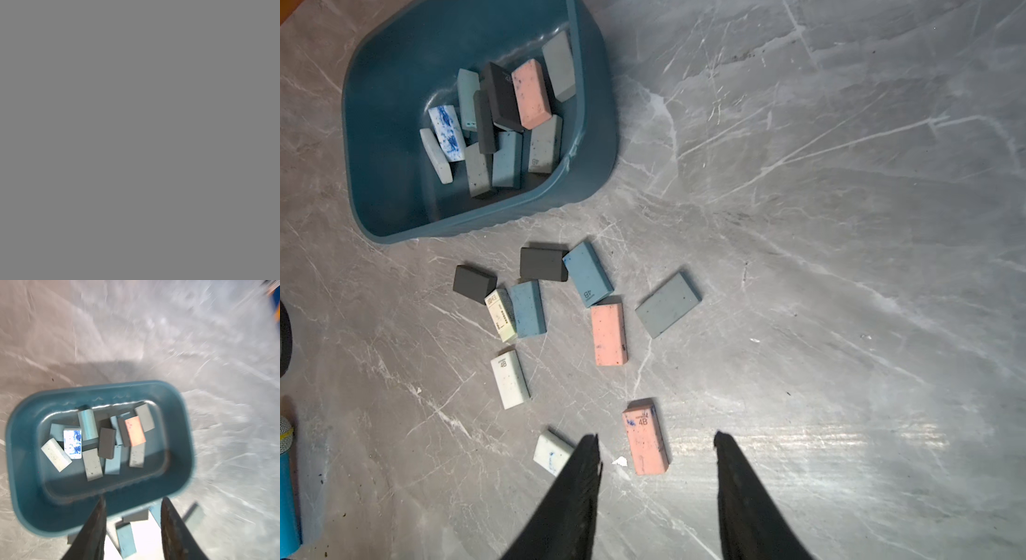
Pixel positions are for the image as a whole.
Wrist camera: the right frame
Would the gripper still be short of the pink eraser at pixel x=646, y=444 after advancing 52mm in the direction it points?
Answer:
Yes
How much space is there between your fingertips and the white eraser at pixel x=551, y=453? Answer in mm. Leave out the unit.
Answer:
214
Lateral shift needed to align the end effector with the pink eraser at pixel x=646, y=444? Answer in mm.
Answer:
10 to the left
